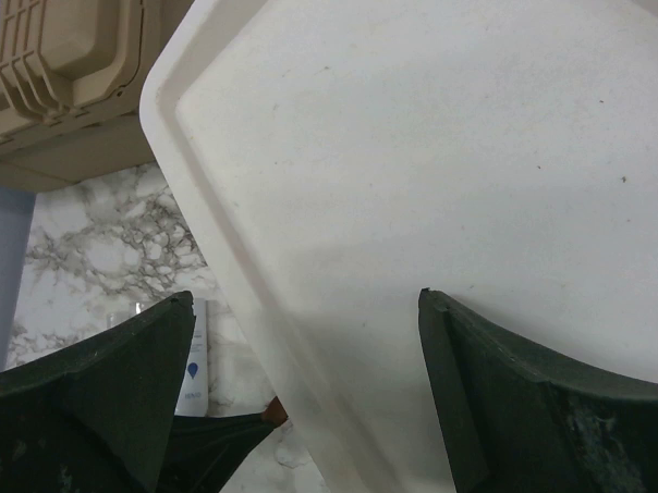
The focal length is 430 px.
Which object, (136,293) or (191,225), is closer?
(191,225)

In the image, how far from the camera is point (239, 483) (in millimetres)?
445

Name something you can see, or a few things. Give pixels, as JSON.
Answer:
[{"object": "whitish tube", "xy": [194, 369]}]

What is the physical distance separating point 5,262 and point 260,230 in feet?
2.383

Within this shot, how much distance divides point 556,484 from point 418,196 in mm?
108

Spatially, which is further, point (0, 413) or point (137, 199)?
point (137, 199)

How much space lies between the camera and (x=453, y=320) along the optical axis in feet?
0.377

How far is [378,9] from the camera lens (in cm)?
17.8

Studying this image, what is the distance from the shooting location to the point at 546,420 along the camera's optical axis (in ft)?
0.220

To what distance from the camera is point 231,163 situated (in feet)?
0.664

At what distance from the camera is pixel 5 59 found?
14.27 inches

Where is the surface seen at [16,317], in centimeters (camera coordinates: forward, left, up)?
(66.3, 49.5, -11.2)

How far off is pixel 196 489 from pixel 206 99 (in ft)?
0.970

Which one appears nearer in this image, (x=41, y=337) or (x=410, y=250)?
(x=410, y=250)

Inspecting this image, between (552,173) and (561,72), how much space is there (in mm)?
34

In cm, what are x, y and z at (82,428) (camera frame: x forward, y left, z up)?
(8.0, 4.7, -3.5)

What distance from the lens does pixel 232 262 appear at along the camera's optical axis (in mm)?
184

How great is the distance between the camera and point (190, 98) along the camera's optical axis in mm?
222
